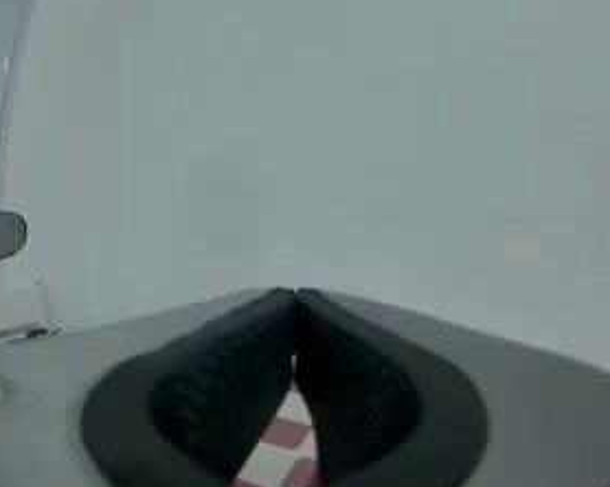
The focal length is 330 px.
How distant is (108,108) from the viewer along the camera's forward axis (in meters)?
0.861

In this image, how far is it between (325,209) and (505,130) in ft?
1.233

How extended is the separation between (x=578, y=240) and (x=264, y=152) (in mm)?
641

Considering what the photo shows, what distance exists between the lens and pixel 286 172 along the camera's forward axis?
691 millimetres

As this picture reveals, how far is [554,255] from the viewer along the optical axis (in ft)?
1.758

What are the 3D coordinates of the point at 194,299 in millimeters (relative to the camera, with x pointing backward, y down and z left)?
(-822, 144, 266)

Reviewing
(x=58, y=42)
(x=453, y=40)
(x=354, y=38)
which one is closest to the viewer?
(x=453, y=40)

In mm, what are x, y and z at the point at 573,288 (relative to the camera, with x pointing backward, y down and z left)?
(-531, 113, -475)

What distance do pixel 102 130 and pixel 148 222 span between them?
347 millimetres

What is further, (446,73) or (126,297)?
(126,297)

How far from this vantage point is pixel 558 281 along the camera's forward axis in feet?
1.768

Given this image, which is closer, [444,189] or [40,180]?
[444,189]

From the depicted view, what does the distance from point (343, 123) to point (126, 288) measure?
744 mm

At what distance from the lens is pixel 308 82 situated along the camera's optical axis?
642 mm

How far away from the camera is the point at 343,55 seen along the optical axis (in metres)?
0.606

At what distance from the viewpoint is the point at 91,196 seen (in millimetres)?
927

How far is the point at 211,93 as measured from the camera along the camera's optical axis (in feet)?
2.385

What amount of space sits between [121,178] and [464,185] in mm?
866

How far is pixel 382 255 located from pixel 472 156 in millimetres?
249

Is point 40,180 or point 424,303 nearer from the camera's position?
point 424,303

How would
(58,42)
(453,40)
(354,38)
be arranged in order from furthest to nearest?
(58,42) → (354,38) → (453,40)

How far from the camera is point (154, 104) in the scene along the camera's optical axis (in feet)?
2.606

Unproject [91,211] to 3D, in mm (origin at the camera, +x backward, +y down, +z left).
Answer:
(-934, -62, 657)
